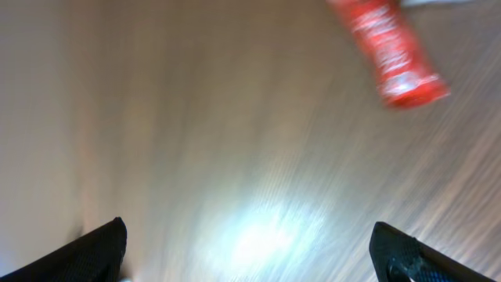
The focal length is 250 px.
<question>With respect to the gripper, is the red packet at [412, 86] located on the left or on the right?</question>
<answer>Right, I think.</answer>
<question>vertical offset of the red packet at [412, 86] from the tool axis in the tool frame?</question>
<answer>Shift 29 millimeters up.</answer>
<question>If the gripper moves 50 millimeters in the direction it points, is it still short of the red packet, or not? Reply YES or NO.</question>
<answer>YES.</answer>
